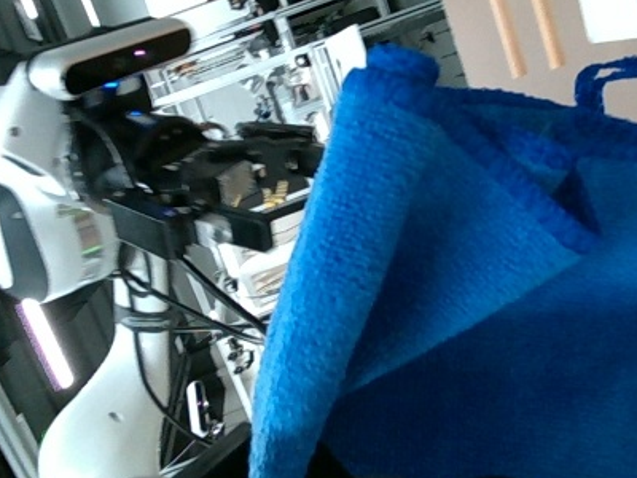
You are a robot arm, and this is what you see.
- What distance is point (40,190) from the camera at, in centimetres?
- 36.6 centimetres
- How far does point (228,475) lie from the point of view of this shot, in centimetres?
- 12.9 centimetres
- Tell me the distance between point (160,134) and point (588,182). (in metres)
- 0.267 metres
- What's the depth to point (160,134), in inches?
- 14.1 inches
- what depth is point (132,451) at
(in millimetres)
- 507 millimetres
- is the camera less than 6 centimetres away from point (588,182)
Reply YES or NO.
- NO
